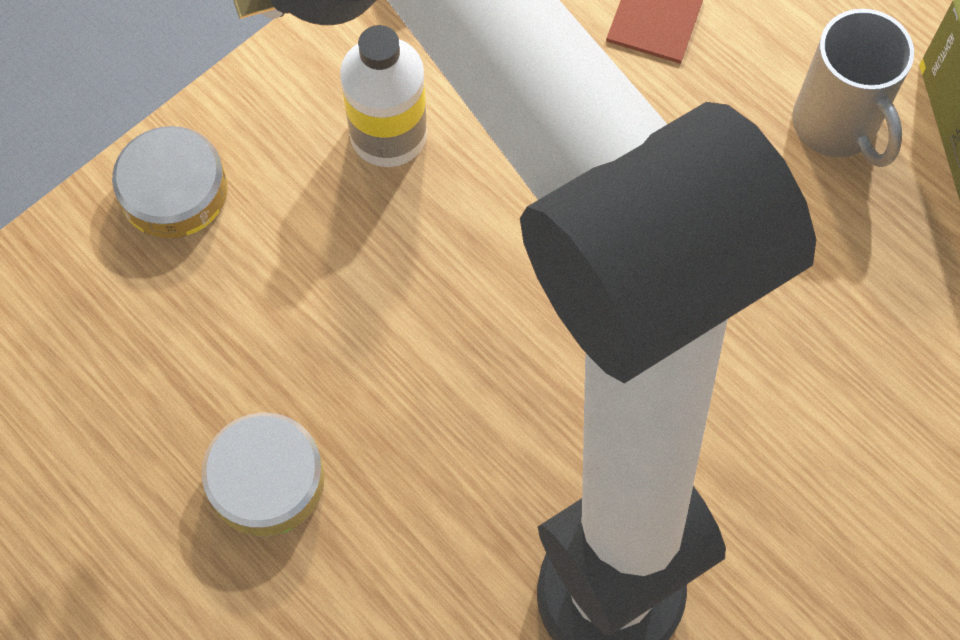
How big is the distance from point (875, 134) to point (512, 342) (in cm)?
33.8

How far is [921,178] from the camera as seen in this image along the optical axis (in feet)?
3.865

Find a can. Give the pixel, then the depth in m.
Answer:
[170, 182], 1.135 m

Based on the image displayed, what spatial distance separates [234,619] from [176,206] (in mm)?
315

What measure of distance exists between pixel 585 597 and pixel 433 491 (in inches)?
8.58

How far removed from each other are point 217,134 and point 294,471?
305 mm

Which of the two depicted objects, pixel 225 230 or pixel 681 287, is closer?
pixel 681 287

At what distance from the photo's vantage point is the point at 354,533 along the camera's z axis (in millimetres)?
1068

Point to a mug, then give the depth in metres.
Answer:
(845, 104), 1.113 metres

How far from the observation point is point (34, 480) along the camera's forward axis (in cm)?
108.2

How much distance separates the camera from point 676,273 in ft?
1.767

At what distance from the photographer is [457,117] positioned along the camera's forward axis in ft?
3.929

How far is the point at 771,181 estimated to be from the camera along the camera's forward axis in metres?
0.547

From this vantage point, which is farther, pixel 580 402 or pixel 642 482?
pixel 580 402

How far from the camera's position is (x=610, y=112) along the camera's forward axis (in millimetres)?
582

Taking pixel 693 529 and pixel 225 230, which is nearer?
pixel 693 529

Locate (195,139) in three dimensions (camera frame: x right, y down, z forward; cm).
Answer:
(-22.2, -14.1, 114.9)

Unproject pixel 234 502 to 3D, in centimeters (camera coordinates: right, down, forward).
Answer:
(-17.3, 12.9, 104.0)

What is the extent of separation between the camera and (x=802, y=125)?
1.177 metres
